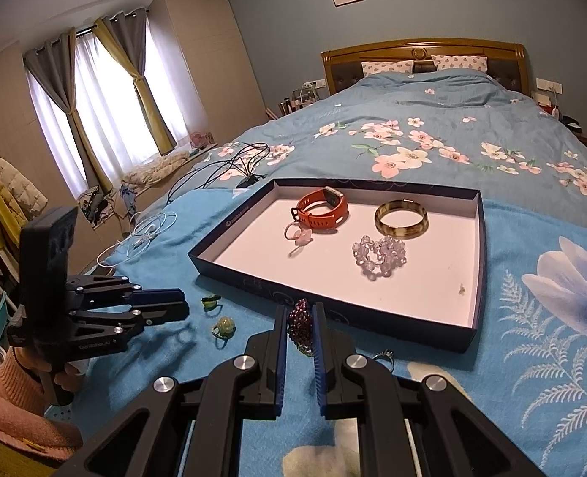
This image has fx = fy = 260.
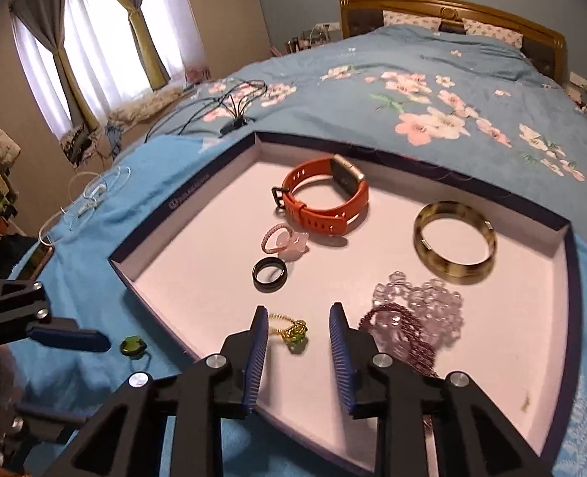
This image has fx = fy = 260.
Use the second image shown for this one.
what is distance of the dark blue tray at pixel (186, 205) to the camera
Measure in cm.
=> 21.5 centimetres
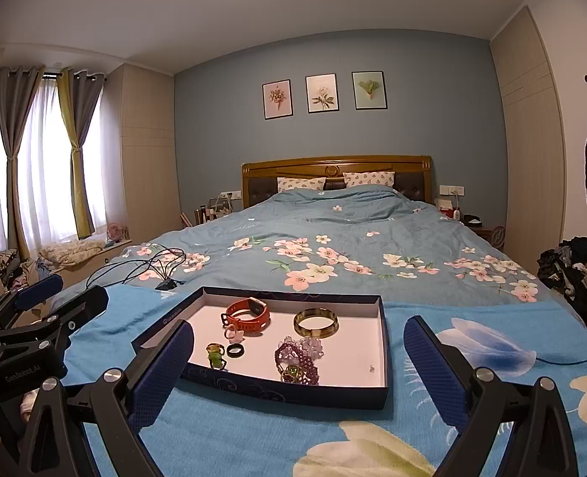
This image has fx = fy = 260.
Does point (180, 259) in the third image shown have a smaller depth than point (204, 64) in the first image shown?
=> Yep
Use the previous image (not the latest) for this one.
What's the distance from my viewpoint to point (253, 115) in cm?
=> 63.9 centimetres
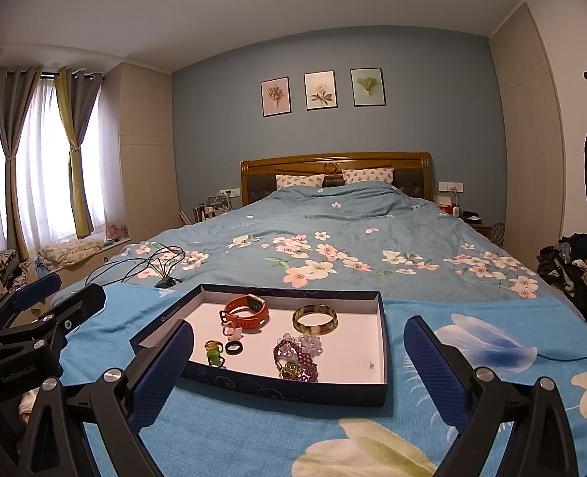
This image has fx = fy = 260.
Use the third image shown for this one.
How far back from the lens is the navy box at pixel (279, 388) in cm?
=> 21.1 centimetres
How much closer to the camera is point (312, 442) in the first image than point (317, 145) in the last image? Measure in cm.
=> 221.2 centimetres
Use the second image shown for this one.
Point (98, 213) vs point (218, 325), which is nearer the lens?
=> Point (218, 325)
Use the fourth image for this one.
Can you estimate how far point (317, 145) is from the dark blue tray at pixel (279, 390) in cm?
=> 237.3 centimetres
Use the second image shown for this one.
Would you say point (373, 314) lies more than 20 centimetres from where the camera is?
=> Nope
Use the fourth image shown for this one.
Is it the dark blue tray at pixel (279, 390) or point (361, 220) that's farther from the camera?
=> Point (361, 220)
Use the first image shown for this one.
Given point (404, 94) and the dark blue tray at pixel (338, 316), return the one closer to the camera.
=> The dark blue tray at pixel (338, 316)
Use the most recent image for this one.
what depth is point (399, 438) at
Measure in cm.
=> 15.3 centimetres
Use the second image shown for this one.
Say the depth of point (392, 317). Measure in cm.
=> 11.5 centimetres
